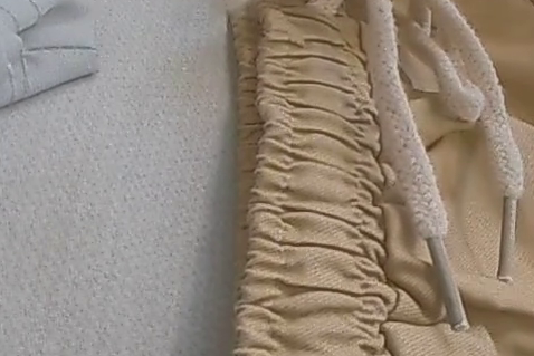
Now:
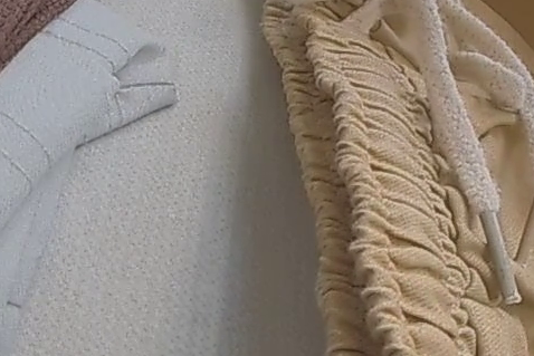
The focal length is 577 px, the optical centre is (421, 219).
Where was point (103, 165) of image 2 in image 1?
[0, 144]
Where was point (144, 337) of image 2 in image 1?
out of view
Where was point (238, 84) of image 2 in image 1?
[178, 54]
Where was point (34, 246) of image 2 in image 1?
out of view
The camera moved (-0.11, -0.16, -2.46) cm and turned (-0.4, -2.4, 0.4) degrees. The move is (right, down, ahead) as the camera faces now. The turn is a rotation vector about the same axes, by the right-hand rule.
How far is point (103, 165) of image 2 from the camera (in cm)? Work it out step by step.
Match in image 1: (0, 144)
Lens distortion: too large to triangulate
Depth by eye ~ 11.1 cm
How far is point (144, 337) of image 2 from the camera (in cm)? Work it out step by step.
Match in image 1: out of view, so can't triangulate
Depth by eye ~ 10.3 cm
